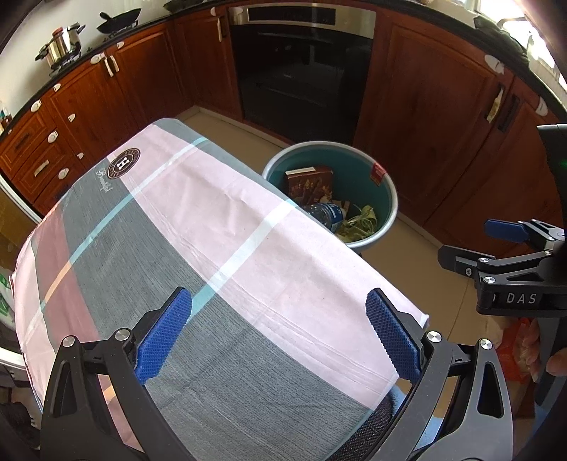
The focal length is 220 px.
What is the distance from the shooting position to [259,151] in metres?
1.036

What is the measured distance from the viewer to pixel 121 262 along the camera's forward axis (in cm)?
22.9

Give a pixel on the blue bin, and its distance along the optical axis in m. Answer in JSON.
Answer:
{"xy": [386, 198], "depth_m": 0.381}

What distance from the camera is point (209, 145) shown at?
1.082 ft

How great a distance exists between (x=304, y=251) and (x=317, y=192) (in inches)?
9.82

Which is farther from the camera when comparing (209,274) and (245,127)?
(245,127)

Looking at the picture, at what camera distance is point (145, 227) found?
25.5 cm

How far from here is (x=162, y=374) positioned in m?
0.162

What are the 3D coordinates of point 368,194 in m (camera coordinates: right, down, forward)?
(0.201, -0.078, 0.444)

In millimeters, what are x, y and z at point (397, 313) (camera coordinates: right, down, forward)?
(53, 37, 81)

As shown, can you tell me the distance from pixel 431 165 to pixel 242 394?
2.366ft

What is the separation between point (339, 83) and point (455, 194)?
1.687 ft

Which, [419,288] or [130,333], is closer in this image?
[130,333]

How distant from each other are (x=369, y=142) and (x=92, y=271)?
799 millimetres

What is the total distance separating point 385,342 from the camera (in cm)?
8.2

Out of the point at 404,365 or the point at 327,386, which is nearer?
the point at 404,365

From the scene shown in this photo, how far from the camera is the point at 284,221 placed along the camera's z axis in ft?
0.811

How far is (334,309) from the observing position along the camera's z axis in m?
0.195
